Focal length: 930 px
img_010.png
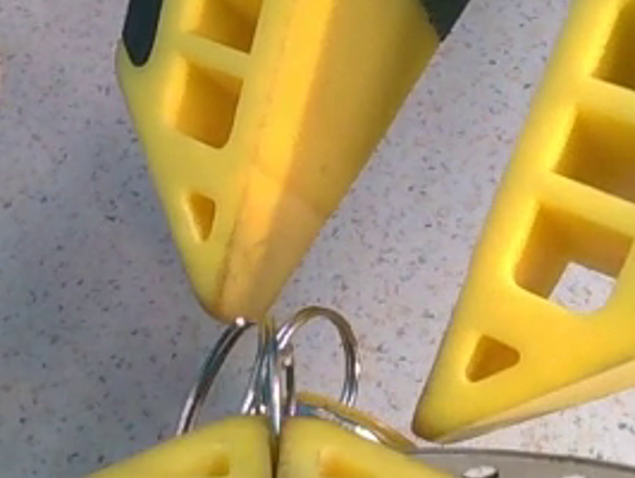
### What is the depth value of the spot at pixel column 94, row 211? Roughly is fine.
The camera is 0.41 m from the spot at pixel column 94, row 211.

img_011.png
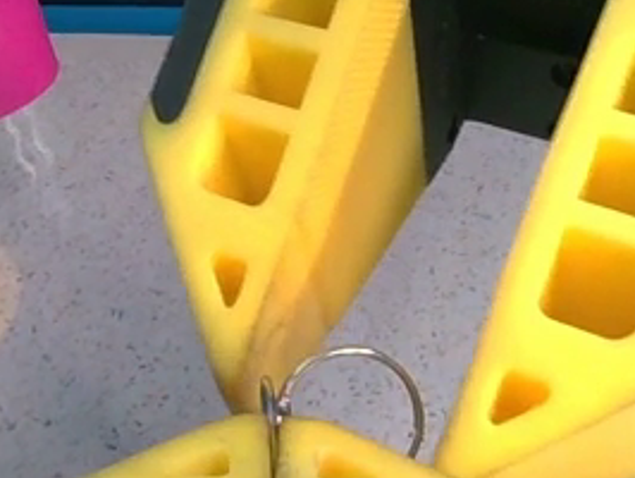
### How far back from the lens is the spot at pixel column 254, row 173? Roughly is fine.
0.12 m from the camera.

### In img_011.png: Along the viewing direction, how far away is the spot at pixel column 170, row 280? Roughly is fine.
Close to 0.50 m.

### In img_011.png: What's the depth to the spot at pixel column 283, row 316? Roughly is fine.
It's about 0.12 m away.

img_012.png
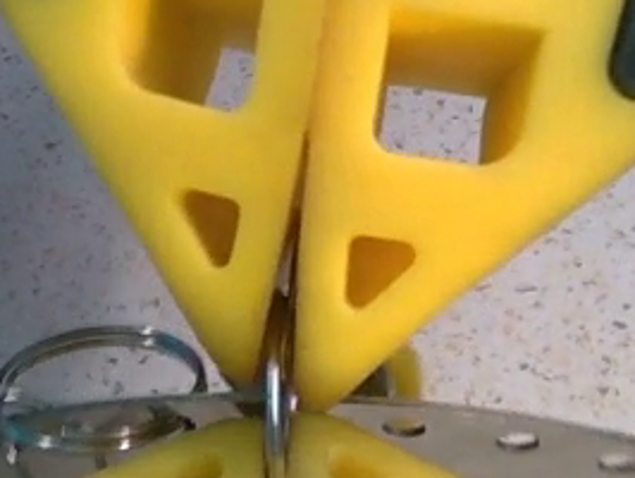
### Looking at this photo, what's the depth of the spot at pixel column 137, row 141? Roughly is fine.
About 0.07 m from the camera.

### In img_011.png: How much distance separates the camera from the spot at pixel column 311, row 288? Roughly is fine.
It's about 0.12 m away.

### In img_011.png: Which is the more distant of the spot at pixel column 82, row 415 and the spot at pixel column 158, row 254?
I'd go with the spot at pixel column 158, row 254.

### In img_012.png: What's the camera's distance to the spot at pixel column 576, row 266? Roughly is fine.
0.31 m, roughly.

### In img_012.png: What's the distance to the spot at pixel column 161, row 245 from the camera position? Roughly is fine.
0.07 m.

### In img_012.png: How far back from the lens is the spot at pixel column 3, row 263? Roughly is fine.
Maybe 0.32 m.

